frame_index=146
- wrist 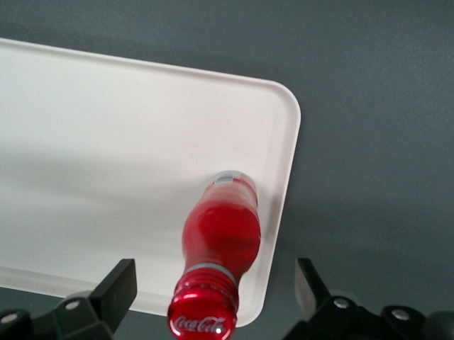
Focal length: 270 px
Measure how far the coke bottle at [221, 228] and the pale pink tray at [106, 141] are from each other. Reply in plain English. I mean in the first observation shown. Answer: Best guess: 18.9 centimetres.
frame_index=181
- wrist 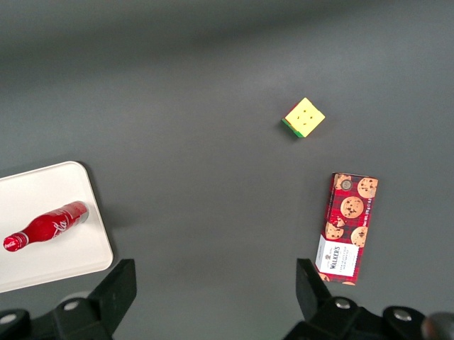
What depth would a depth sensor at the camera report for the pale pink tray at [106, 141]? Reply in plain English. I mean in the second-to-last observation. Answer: The depth is 28.6 centimetres.
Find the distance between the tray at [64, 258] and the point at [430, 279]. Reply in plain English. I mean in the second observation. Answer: About 86.7 centimetres.
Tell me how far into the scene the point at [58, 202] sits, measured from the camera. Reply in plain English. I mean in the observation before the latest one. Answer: It's roughly 29.9 centimetres from the lens.
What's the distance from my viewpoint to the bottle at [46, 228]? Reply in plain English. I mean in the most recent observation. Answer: Looks like 50.9 centimetres.
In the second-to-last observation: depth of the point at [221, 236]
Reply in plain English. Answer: The point at [221, 236] sits about 15.4 centimetres away.
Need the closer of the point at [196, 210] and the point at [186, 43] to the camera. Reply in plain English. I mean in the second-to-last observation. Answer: The point at [196, 210] is nearer.
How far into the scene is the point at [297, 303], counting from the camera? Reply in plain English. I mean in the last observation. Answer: Close to 64.9 centimetres.
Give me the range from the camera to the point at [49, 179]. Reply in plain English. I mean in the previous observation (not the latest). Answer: Looks like 29.5 centimetres.
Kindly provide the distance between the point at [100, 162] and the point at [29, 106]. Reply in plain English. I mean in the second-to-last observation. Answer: Best guess: 9.2 centimetres.
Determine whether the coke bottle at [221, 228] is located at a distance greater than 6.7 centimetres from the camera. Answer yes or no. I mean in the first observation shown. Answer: yes
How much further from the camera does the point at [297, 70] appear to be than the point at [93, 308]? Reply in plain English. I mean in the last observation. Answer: Estimated 47.8 centimetres.
